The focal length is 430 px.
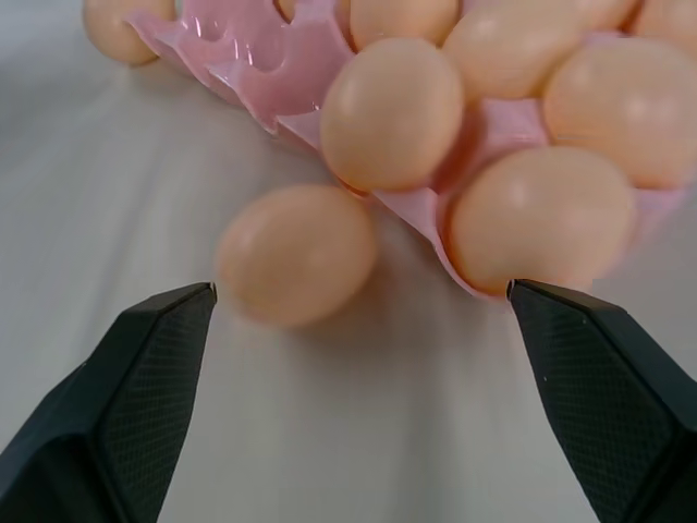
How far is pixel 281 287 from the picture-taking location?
0.110 meters

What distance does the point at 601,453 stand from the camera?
0.221ft

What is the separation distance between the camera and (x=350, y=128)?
113mm

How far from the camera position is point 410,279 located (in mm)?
137

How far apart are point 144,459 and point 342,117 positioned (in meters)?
0.089

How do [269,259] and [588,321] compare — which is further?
[269,259]

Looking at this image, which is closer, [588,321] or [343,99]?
[588,321]

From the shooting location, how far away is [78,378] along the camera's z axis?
6.1 cm

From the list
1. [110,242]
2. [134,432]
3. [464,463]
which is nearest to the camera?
[134,432]

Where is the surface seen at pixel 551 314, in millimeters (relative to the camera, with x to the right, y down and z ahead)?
(40, 10, 82)

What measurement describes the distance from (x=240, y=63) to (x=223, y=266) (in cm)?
7.9

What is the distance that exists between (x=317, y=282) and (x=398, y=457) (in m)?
0.051

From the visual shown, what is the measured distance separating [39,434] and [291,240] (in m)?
0.067

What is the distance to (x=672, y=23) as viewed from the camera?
0.125m

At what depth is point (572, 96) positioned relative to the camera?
111 mm

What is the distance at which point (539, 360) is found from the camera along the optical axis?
0.288 feet

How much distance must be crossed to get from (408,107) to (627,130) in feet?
0.181

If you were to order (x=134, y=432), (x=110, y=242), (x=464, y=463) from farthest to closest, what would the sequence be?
(x=110, y=242) > (x=464, y=463) > (x=134, y=432)

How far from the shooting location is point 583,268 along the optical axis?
0.100m

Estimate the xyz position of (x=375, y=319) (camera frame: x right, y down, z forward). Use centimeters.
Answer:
(1.0, 1.8, 13.2)

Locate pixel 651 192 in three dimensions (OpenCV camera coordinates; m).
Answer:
(0.082, -0.018, 0.112)

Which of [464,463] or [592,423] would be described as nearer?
[592,423]

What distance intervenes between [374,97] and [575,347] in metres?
0.074
